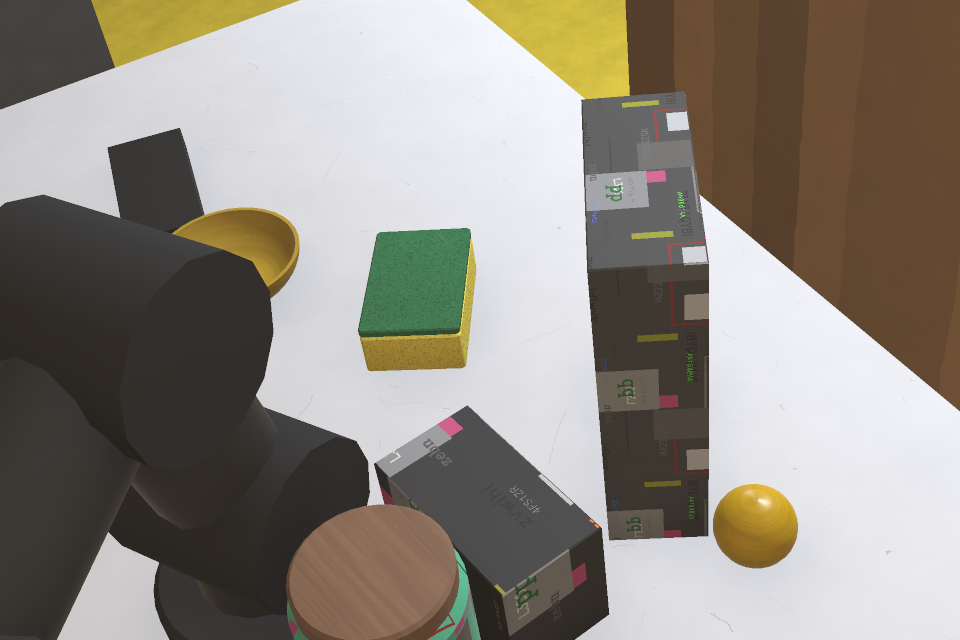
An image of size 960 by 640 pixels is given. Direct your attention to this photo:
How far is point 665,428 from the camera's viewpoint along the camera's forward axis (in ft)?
2.331

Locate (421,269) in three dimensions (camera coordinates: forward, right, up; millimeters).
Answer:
(922, -41, 36)

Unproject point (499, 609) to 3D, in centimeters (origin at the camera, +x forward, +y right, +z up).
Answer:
(67.8, 1.0, -15.0)

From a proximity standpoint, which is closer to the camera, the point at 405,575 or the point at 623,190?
the point at 405,575

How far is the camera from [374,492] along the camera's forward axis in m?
0.829

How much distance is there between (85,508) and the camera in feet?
1.790

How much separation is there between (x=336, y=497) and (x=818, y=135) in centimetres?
77.1

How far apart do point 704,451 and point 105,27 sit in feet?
8.526

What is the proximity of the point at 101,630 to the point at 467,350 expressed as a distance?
0.301 m

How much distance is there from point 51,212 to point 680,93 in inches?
13.74

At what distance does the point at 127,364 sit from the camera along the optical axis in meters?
0.524

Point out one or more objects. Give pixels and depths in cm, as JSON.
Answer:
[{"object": "ball", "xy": [755, 526], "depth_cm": 72.3}, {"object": "sponge", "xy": [418, 300], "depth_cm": 89.8}]

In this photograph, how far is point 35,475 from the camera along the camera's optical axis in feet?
1.747

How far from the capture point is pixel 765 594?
29.15 inches

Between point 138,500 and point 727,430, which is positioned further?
point 727,430

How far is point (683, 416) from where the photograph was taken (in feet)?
2.308

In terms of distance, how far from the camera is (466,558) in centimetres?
68.4
